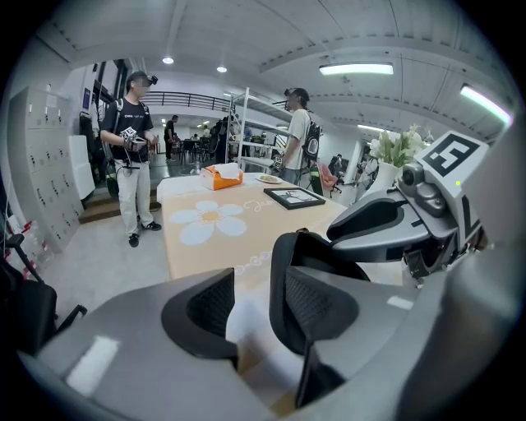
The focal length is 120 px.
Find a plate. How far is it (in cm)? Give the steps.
Location: (278, 180)
Edges: (256, 176), (281, 182)
Size in pixels = √((281 − 256)² + (182 − 176)²) = 26 px
Real size ≈ 13.9 cm
Depth = focal length × real size ÷ size in pixels = 120 × 13.9 ÷ 26 = 64.2 cm
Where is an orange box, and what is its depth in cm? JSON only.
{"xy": [210, 178], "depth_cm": 41.4}
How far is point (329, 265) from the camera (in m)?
0.118
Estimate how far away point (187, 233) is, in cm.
22.2
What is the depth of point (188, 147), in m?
3.655
